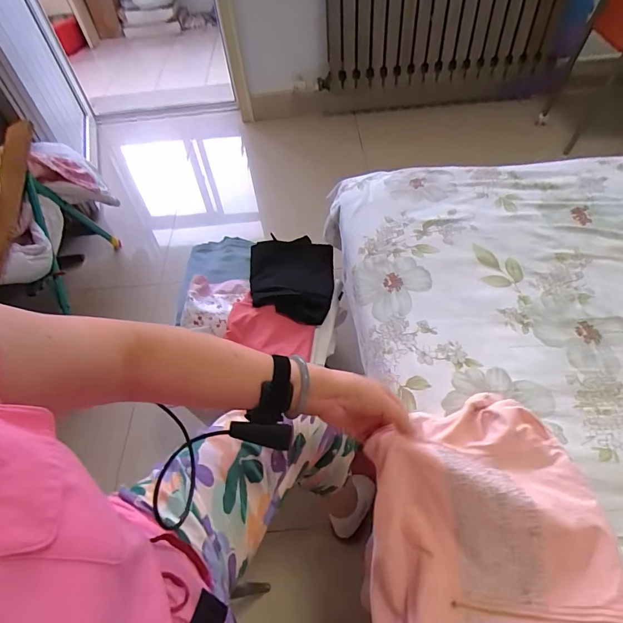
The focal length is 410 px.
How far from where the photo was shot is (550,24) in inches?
67.02

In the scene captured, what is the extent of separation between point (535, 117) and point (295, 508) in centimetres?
185.1

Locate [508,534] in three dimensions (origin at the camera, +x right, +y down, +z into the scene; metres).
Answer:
(0.218, 0.246, 0.454)

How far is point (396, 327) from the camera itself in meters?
0.670

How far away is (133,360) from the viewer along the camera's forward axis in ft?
1.274

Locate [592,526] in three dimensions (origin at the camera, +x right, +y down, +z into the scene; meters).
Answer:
(0.302, 0.231, 0.441)

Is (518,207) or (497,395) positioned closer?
(497,395)

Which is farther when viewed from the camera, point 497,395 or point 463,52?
point 463,52

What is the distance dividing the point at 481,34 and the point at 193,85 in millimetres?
1370

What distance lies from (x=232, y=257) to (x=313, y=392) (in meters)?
0.639

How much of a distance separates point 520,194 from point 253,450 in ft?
2.384

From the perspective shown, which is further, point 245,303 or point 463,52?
point 463,52

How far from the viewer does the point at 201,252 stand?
1049 mm

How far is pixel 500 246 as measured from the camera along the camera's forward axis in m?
0.752

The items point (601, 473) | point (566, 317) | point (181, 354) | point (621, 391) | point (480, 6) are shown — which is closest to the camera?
point (181, 354)

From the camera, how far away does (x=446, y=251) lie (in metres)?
0.754

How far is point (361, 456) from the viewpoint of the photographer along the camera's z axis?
92.6 centimetres

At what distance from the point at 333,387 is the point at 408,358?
212mm

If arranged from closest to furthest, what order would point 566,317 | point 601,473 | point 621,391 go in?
1. point 601,473
2. point 621,391
3. point 566,317

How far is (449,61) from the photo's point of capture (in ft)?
5.700

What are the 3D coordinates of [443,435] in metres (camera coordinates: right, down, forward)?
(0.168, 0.158, 0.525)

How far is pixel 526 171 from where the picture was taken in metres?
0.910

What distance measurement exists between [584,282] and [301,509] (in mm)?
750
